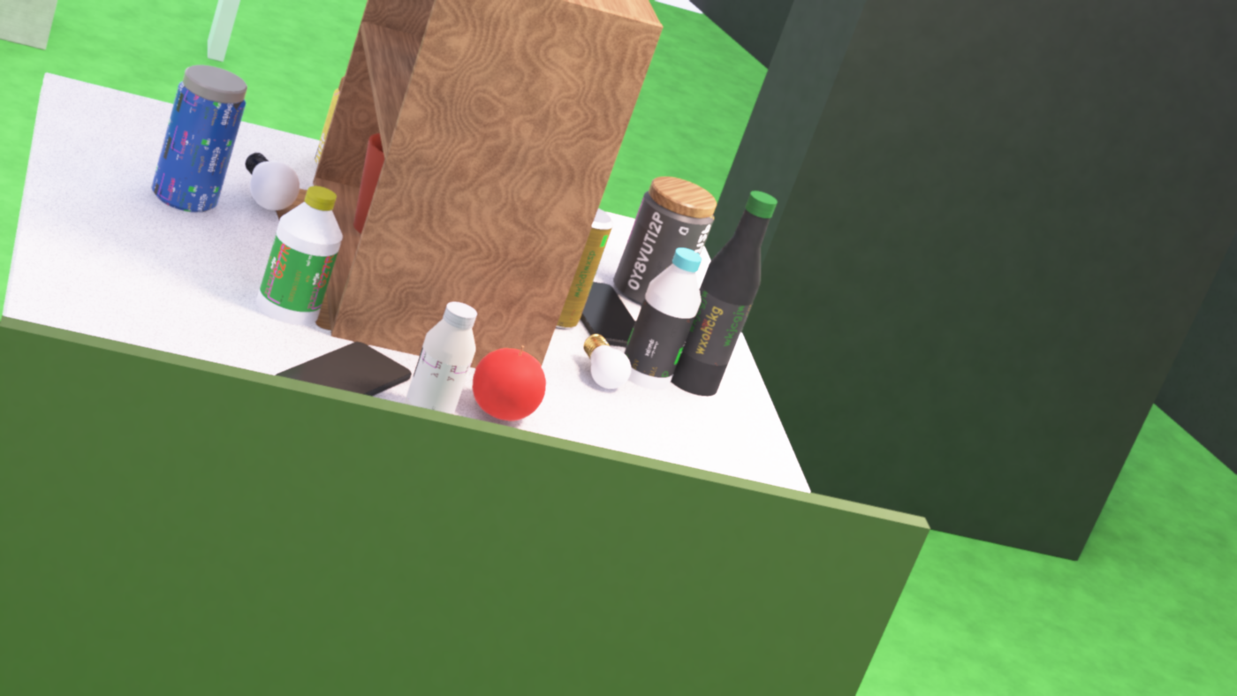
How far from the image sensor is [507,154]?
234.2 cm

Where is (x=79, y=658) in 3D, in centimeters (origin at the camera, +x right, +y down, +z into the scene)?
(-48.2, 27.8, 210.4)

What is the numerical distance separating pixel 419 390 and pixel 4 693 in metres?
0.48

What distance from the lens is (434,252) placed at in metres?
2.38

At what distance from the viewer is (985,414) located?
4470 mm

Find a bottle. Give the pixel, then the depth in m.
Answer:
(724, 302), 2.524 m

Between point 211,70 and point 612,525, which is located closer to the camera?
point 612,525

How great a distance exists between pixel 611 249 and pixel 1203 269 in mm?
1884

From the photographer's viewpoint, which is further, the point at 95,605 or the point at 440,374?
the point at 440,374

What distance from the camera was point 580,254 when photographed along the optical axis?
7.898 feet

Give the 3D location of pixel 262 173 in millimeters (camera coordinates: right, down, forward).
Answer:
(-394, -193, 2607)

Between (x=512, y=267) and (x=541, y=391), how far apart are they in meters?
0.14

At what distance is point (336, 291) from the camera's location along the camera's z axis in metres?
2.48

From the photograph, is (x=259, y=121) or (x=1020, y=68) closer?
(x=1020, y=68)

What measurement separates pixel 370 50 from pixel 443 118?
29.9 cm

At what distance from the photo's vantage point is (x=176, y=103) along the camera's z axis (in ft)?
8.27

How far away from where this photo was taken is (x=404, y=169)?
2332mm

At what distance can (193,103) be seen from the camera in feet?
8.21
